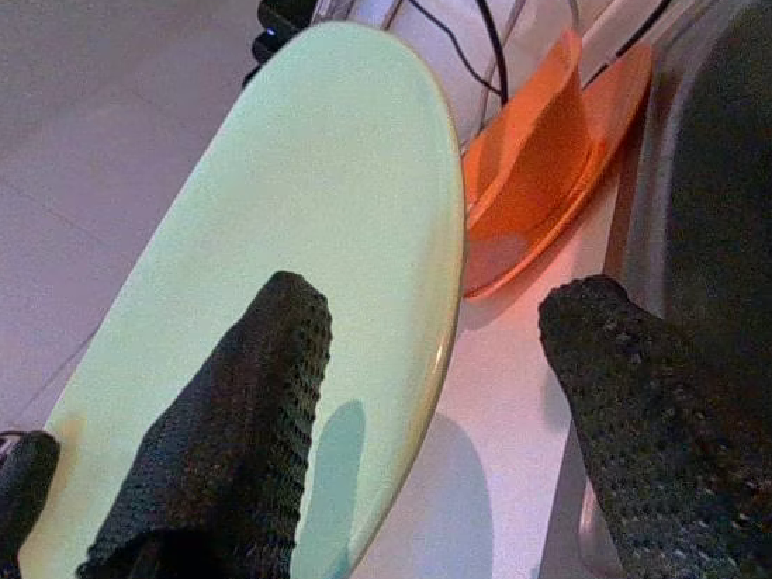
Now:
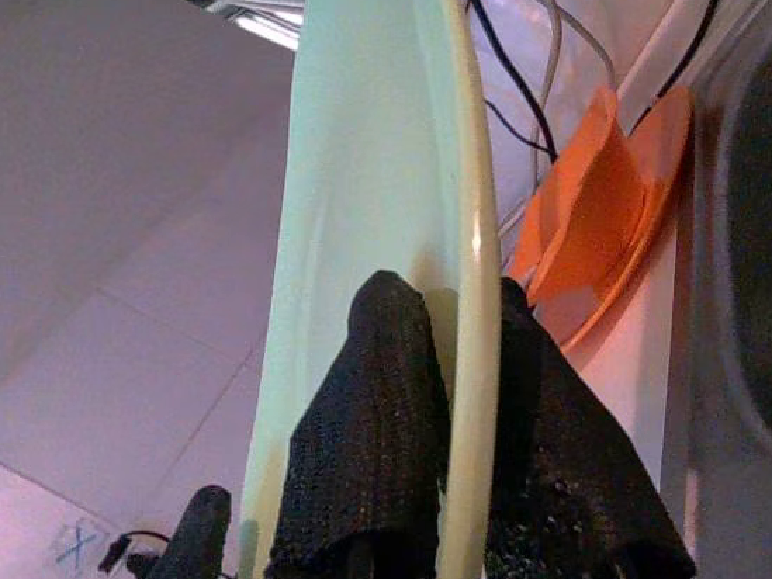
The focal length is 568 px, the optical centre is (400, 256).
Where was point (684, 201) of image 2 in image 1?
[629, 159]
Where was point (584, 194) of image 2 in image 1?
[534, 136]
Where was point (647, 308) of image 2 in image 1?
[578, 259]
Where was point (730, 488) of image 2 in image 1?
hidden
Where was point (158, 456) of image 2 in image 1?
[44, 357]
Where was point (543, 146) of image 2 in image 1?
[496, 88]
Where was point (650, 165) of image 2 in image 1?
[602, 118]
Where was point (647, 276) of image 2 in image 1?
[582, 228]
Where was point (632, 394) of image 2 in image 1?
hidden
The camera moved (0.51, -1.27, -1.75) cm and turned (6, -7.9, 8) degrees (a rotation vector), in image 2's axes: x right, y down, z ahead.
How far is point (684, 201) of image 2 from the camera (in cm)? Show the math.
Same point in image 1: (629, 159)
Lens distortion: small
With the camera's turn undone = (629, 159) rotated by (-6, 7.9, -8) degrees = (708, 177)
Shift in x = 708 − 684 = 24 px
Pixels from centre = 708 − 400 = 308 px
Depth = (focal length × move right − pixels from centre × move ahead) ÷ shift = (568 × 0.51 − 308 × (-1.75)) ÷ 24 = (289.68 − (-539)) ÷ 24 = 828.68 ÷ 24 = 34.5 cm
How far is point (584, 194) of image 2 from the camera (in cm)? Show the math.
Same point in image 1: (534, 136)
Lens distortion: small
With the camera's turn undone = (534, 136) rotated by (-6, 7.9, -8) degrees = (602, 170)
Shift in y = 170 − 194 = -24 px
Pixels from centre = 170 − 256 = -86 px
Depth = (focal length × move down − pixels from centre × move ahead) ÷ shift = (568 × (-1.27) − (-86) × (-1.75)) ÷ (-24) = (-721.36 − 150.5) ÷ (-24) = -871.86 ÷ (-24) = 36.3 cm
